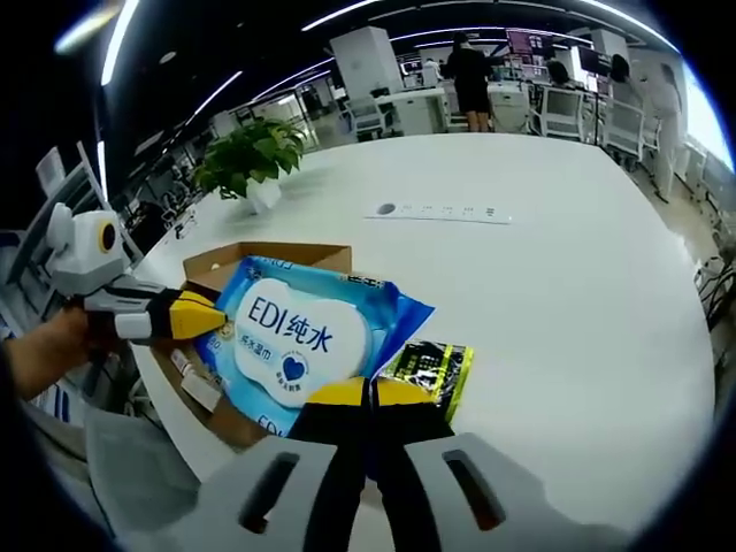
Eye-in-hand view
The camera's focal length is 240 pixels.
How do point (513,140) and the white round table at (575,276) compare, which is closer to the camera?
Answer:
the white round table at (575,276)
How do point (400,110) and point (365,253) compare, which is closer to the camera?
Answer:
point (365,253)
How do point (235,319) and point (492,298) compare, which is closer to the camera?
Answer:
point (235,319)
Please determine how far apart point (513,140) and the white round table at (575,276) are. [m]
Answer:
0.631 m
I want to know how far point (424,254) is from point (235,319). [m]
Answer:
0.286 m
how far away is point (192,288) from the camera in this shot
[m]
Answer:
0.382 m
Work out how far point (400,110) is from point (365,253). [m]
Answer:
2.949 m
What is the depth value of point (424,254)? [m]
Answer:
0.369 m
